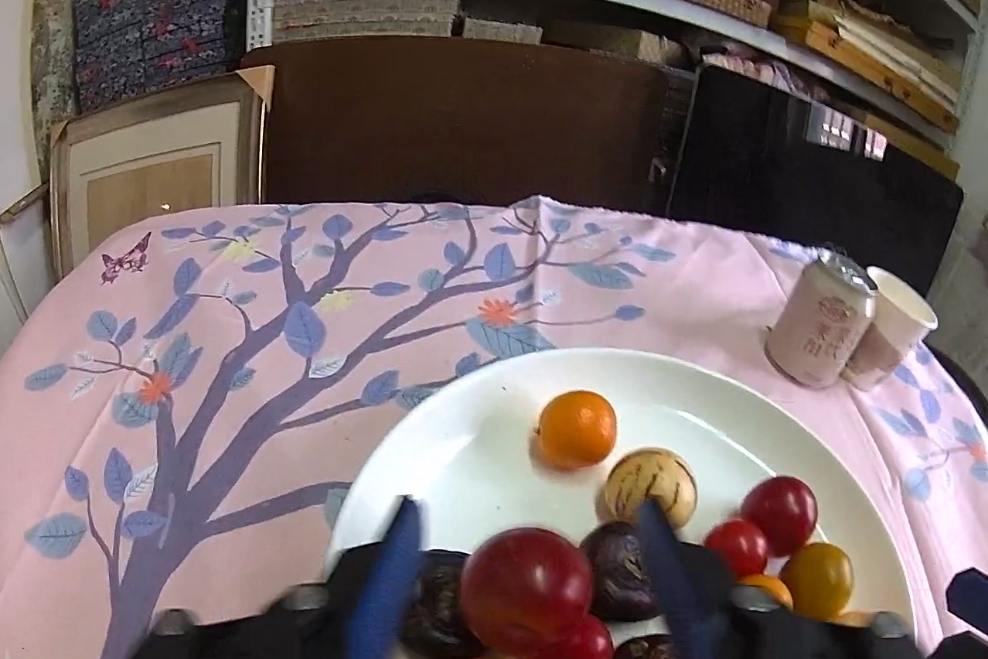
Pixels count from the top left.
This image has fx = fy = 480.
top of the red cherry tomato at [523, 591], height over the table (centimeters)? 6.6 cm
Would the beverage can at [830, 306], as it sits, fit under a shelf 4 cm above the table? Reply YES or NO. NO
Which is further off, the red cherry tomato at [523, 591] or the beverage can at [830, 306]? The beverage can
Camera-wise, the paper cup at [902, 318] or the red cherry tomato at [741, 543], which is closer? The red cherry tomato
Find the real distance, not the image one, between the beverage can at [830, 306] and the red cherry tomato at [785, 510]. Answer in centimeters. 17.0 cm
